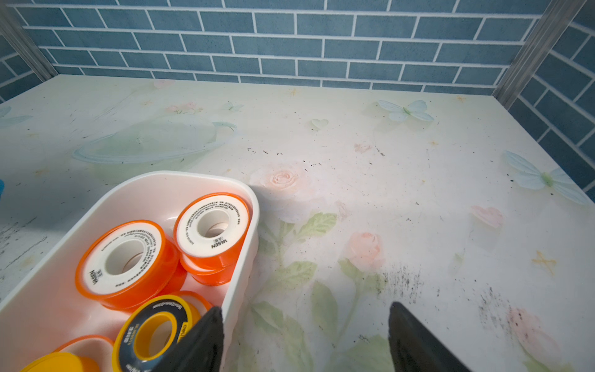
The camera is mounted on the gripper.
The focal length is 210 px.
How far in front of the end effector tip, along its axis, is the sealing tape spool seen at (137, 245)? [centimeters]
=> 9.6 cm forward.
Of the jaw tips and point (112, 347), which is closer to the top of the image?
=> The jaw tips are nearer the top of the image than point (112, 347).
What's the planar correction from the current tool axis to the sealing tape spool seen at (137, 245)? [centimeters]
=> Move the gripper 15.9 cm to the left and 4.5 cm down.
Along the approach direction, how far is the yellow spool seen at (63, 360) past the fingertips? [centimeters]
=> Approximately 2.3 cm.
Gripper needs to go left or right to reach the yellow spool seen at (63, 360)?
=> Looks like left.
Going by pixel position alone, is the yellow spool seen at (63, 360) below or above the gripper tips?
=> In the image, the yellow spool seen at (63, 360) is below the gripper tips.
